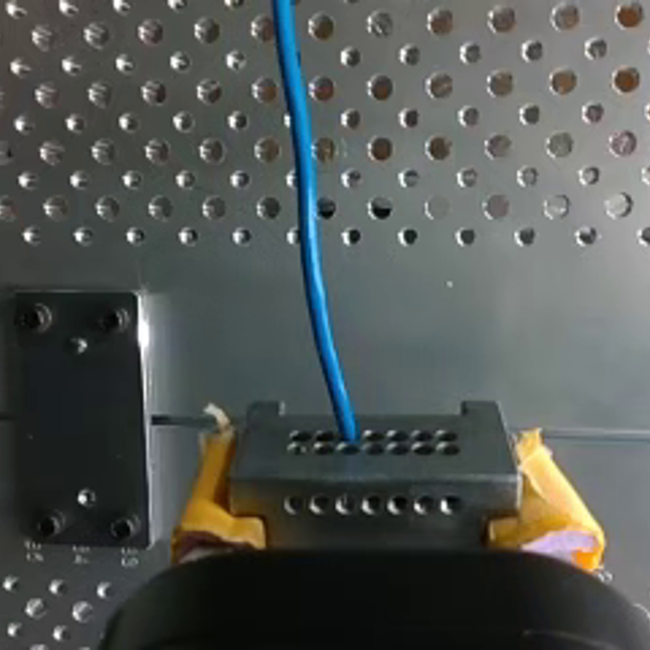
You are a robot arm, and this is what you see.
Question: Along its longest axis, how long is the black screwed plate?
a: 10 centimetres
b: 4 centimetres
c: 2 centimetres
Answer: a

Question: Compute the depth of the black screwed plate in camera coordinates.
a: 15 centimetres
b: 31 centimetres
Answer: b

